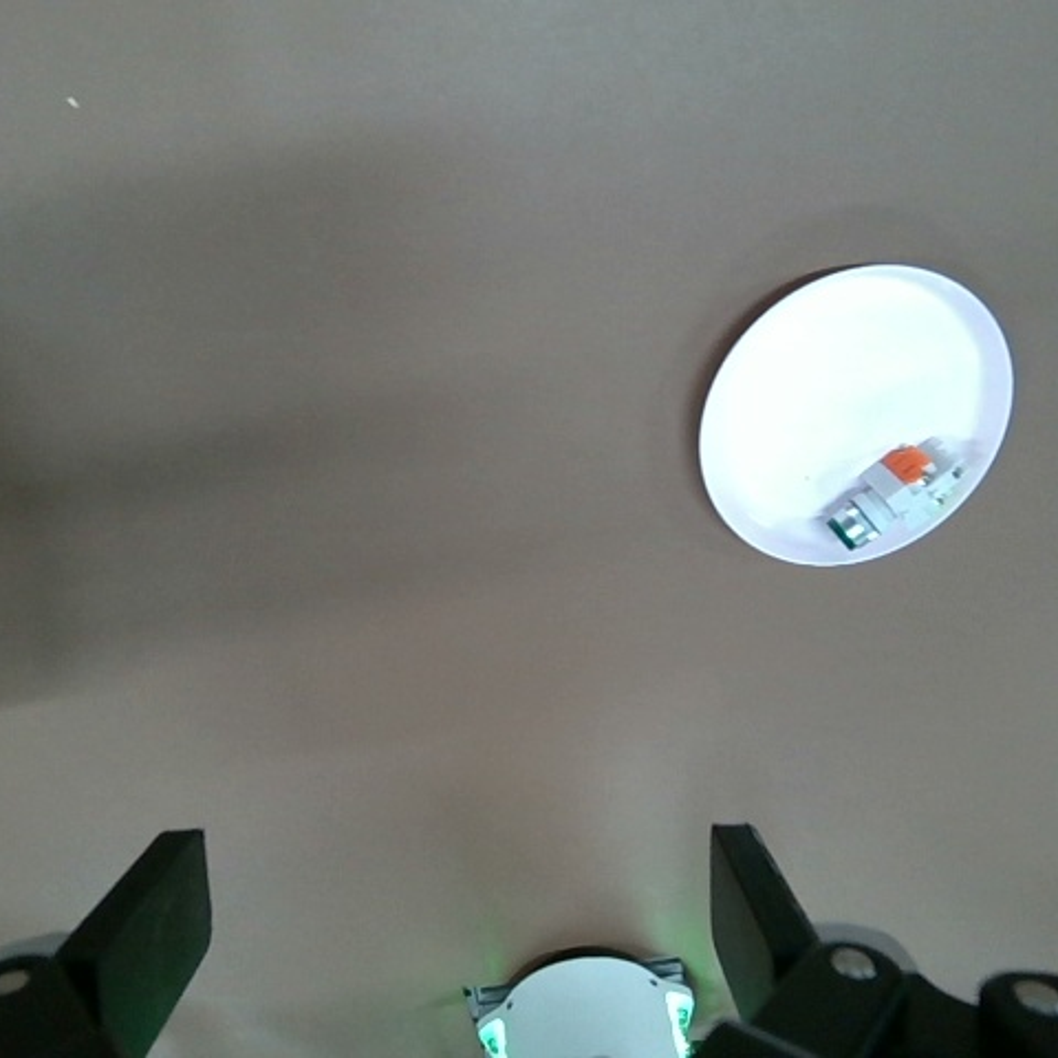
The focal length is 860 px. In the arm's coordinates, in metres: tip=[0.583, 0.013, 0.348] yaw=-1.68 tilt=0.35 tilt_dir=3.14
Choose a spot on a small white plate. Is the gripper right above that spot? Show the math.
Small white plate: at (876, 358)
Where the gripper would land: (464, 359)
Gap right in the image ≈ 0.238 m
Gap up in the image ≈ -0.005 m
Image right, in the arm's axes = (cos(yaw), sin(yaw)) = (cos(-1.68), sin(-1.68)) = (-0.109, -0.994)
Image up, in the arm's axes = (-sin(yaw), cos(yaw)) = (0.994, -0.109)
Move = gap right * image right + gap up * image up = 0.238 * (-0.109, -0.994) + (-0.005) * (0.994, -0.109) = (-0.031, -0.236) m
Goal = tip + move = (0.583, 0.013) + (-0.031, -0.236) = (0.552, -0.223) m
Distance to move = sqrt((-0.031)^2 + (-0.236)^2) = 0.238 m
Lined up (within 0.02 m)? 0.238 >= 0.02, so no
